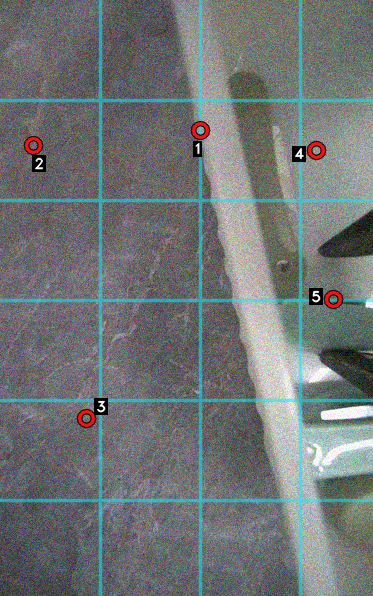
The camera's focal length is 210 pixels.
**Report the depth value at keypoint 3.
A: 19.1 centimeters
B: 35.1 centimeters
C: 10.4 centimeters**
C

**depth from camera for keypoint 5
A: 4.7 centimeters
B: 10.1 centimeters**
B

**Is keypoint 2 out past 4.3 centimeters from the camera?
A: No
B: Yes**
B

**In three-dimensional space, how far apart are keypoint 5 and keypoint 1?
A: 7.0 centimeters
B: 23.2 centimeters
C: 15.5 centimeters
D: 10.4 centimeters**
D

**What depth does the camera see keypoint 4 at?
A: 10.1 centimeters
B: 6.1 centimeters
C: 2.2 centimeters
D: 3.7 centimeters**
A

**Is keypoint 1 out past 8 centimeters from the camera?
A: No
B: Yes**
B

